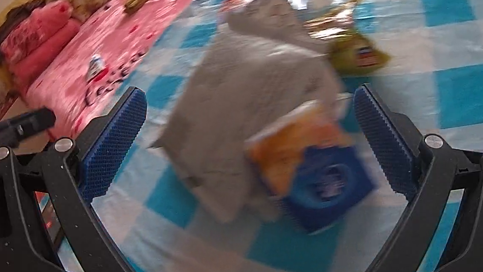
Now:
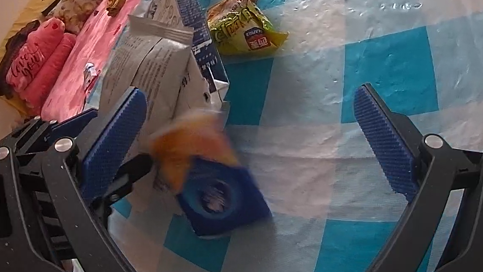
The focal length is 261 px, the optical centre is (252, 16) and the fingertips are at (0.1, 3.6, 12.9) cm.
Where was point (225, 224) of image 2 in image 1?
[338, 209]
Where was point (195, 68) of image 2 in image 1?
[325, 76]
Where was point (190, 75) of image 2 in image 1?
[319, 82]
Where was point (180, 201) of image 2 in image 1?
[287, 203]
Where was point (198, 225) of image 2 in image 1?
[309, 221]
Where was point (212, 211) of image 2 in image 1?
[329, 198]
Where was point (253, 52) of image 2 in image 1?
[358, 69]
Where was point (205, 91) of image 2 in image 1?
[336, 95]
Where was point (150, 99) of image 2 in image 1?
[274, 100]
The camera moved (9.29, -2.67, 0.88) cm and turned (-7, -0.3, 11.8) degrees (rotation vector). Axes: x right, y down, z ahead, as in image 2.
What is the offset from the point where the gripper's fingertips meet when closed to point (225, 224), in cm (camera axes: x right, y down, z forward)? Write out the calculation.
In image 1: (338, 209)
Lens distortion: too large to triangulate
Estimated depth ≈ 11.3 cm
Right of the camera ≈ -1.6 cm
Down from the camera ≈ 11.9 cm
From the fingertips = (right, down, depth) - fingertips = (-1.6, 11.9, 11.3) - (0.1, 3.6, 12.9) = (-1.7, 8.3, -1.6) cm
Is that point where the fingertips would close? no
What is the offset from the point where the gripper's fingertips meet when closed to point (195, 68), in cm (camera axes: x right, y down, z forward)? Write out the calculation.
In image 1: (325, 76)
Lens distortion: small
Corrected for the turn = (325, 76) rotated by (7, 0.3, -11.8) degrees = (333, 28)
Disparity in x = 333 - 195 = 138 px
Pixels from centre = 333 - 252 = 81 px
Depth = (focal length × move right - pixels from centre × move ahead) / disparity = (261 × 9.29 - 81 × 0.88) / 138 = (2424.69 - 71.28) / 138 = 2353.41 / 138 = 17.1 cm
Right of the camera ≈ -3.9 cm
Down from the camera ≈ 3.5 cm
From the fingertips = (right, down, depth) - fingertips = (-3.9, 3.5, 17.1) - (0.1, 3.6, 12.9) = (-4.0, -0.1, 4.2) cm
Is that point where the fingertips would close? no
